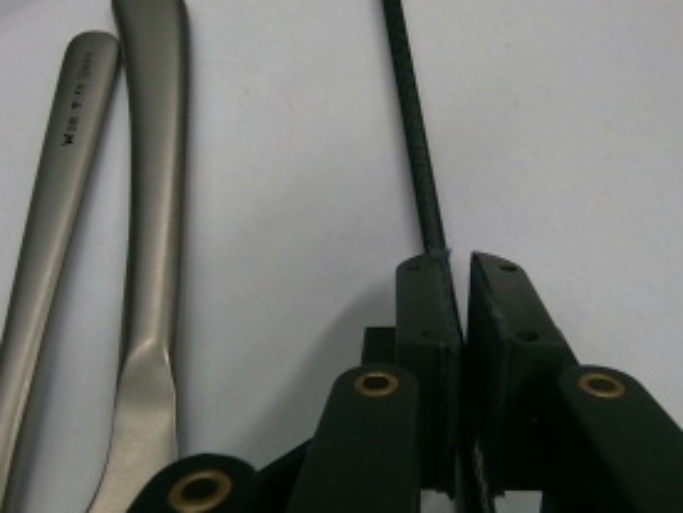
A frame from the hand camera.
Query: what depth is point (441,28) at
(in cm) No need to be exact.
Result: 15 cm
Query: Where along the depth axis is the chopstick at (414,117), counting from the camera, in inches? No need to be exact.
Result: 5 in
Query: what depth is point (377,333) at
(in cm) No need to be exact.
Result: 10 cm
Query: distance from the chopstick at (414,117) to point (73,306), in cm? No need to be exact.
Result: 9 cm
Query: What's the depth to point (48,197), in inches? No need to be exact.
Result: 5 in
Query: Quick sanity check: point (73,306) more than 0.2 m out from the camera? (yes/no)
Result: No
